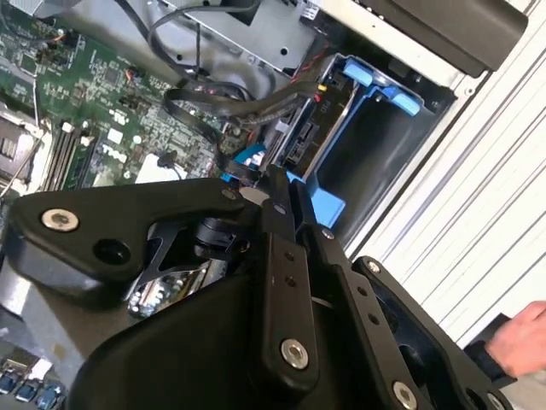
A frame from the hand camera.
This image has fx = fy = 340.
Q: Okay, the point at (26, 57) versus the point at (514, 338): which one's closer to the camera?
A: the point at (26, 57)
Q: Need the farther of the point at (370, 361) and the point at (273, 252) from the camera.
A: the point at (273, 252)
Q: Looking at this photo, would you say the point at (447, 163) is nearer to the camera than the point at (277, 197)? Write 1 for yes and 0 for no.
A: 0
